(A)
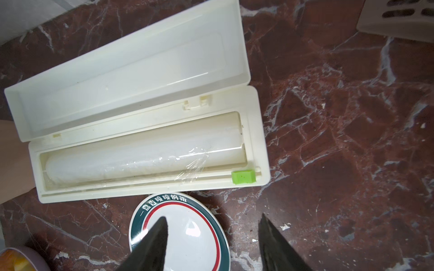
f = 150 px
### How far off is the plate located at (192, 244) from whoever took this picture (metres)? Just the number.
0.258

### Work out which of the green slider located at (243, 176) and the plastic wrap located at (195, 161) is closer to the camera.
green slider

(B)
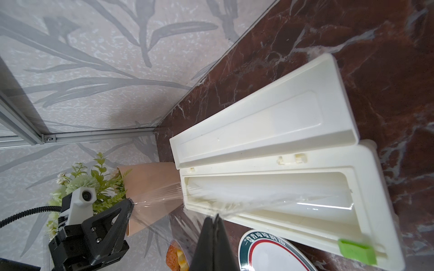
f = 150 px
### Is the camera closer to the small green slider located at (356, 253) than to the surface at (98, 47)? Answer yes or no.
yes

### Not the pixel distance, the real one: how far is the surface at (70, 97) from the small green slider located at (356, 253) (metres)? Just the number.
0.571

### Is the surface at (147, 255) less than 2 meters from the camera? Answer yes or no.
yes

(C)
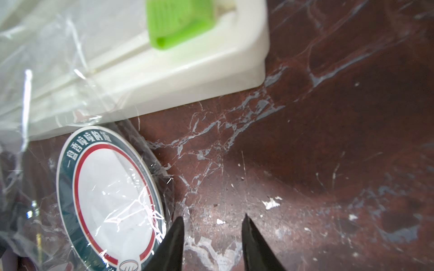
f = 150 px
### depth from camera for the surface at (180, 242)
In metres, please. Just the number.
0.083

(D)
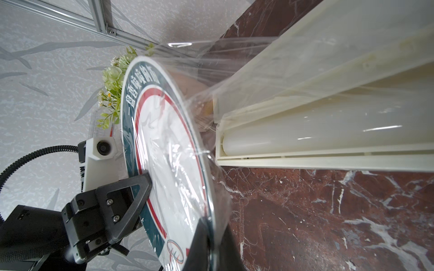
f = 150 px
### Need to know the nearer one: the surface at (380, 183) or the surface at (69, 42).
surface at (380, 183)

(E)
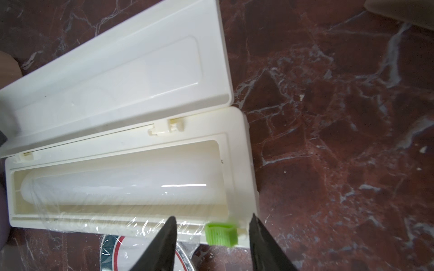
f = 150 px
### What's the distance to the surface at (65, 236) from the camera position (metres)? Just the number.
0.302

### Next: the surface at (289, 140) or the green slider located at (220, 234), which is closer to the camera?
green slider located at (220, 234)

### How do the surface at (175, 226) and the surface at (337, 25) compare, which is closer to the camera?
surface at (175, 226)

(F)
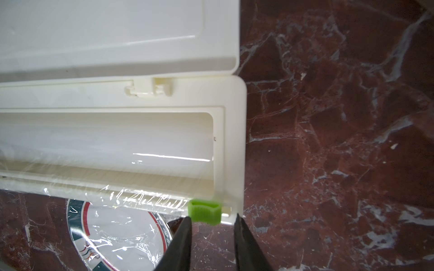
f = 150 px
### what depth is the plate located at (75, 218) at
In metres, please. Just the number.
0.237

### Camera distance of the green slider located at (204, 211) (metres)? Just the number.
0.098

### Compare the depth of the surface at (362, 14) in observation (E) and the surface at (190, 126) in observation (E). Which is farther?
surface at (362, 14) in observation (E)

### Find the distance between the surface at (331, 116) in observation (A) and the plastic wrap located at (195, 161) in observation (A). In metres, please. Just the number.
0.181

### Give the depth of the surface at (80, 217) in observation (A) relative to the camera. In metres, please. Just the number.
0.327

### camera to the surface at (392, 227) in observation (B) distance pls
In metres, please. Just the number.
0.113

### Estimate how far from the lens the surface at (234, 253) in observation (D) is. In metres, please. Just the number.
0.066

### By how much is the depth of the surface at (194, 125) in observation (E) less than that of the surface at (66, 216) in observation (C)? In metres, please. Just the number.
0.110

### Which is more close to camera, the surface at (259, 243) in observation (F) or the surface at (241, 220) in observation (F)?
surface at (241, 220) in observation (F)

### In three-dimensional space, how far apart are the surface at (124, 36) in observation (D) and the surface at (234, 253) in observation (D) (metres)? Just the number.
0.781

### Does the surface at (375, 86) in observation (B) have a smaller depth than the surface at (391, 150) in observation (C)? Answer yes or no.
no

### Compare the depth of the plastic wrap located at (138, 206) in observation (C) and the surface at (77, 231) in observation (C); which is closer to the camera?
plastic wrap located at (138, 206) in observation (C)

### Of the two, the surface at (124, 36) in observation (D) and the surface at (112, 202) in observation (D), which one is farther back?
surface at (124, 36) in observation (D)

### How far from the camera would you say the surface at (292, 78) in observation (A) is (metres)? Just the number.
0.204

